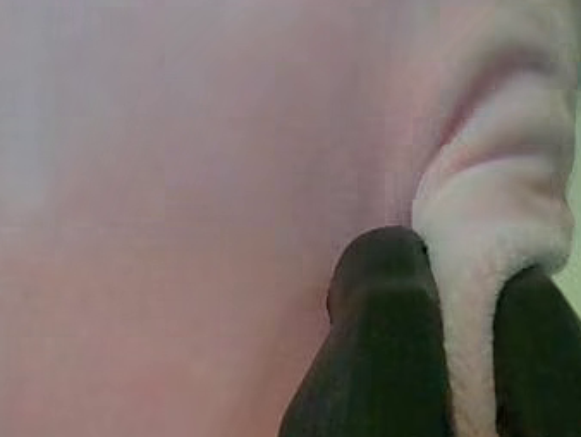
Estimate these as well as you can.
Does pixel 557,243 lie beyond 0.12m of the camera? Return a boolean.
false

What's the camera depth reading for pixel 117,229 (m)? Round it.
0.10m

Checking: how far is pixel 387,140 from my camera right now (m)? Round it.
0.10m

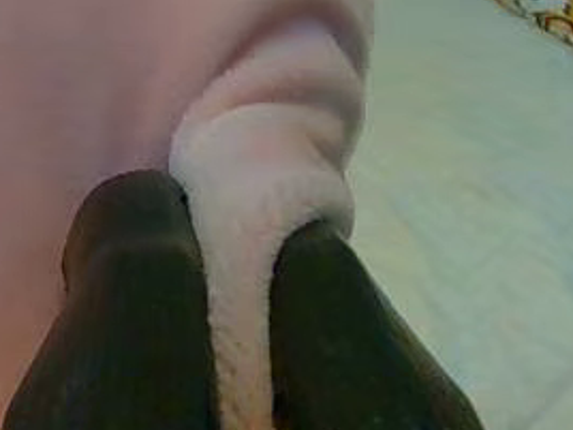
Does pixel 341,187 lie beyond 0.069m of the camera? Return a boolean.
true

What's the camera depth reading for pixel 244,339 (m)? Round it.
0.07m

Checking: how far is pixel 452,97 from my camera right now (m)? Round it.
0.89m

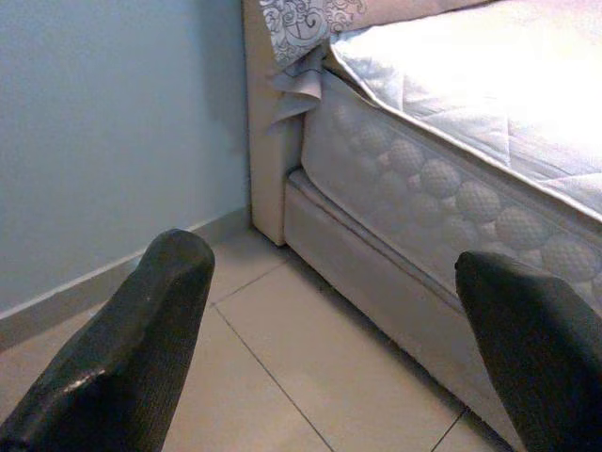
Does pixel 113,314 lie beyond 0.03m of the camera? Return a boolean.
true

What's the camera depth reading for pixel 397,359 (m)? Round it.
0.81m

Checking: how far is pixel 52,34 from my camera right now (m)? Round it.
0.57m

